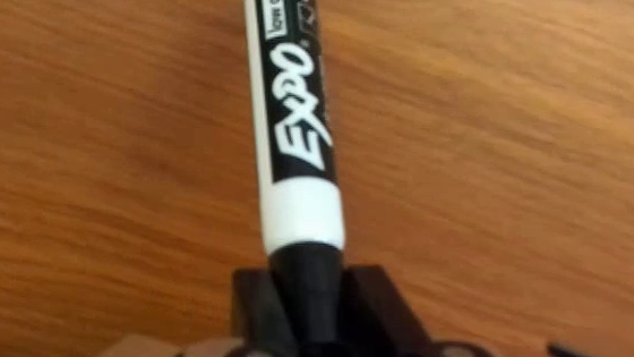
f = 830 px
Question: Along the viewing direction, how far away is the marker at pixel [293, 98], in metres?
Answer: 0.181

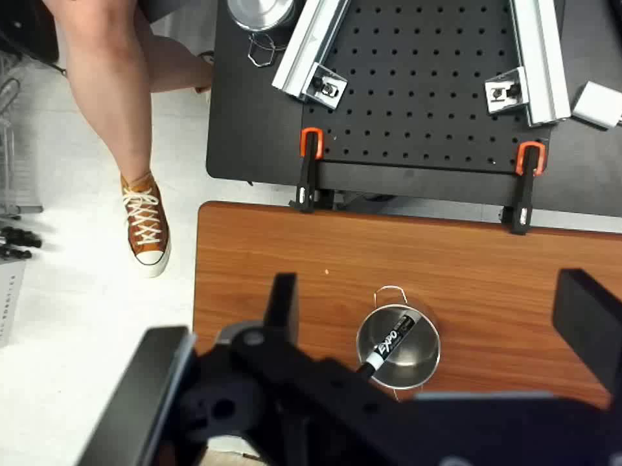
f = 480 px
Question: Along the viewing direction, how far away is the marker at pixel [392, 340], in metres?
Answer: 0.561

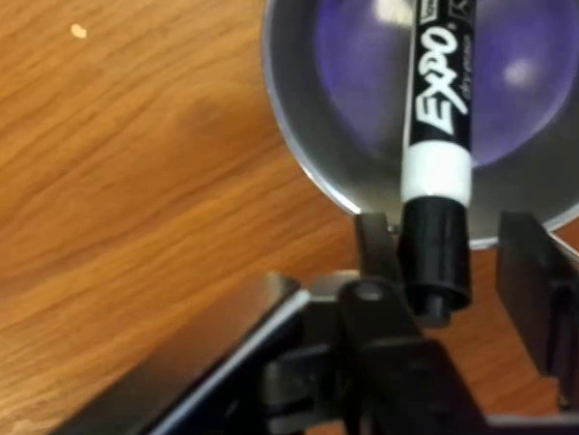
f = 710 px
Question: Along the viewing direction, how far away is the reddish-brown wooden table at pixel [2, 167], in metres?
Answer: 0.268

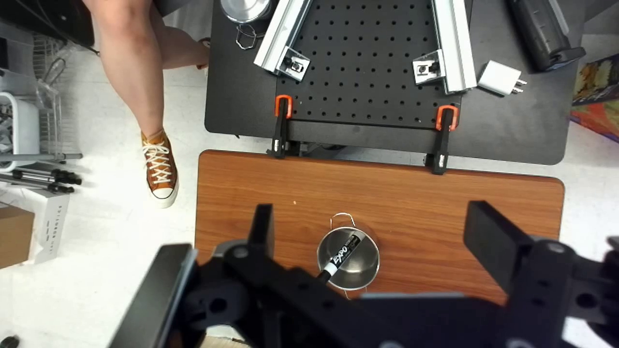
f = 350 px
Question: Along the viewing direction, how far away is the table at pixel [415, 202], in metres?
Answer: 0.578

